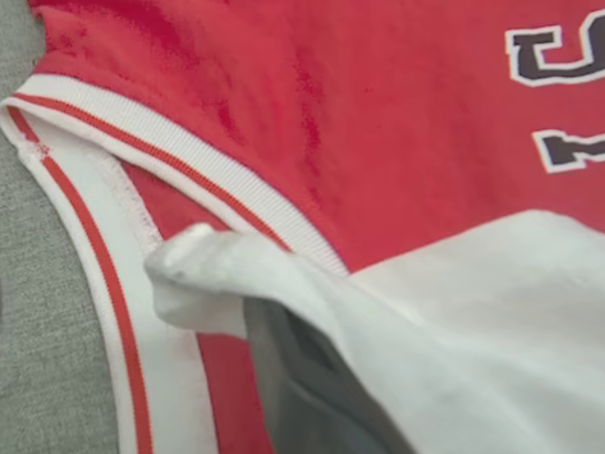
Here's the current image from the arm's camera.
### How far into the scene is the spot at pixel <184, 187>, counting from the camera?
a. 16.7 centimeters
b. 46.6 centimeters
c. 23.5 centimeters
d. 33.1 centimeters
a

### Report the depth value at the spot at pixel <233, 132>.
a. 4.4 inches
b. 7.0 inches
b

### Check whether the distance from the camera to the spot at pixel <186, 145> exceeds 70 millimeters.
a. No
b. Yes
b

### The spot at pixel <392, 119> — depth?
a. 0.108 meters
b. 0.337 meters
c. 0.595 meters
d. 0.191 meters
d

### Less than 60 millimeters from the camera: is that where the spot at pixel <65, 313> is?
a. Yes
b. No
b

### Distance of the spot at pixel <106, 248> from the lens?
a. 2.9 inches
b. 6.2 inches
b

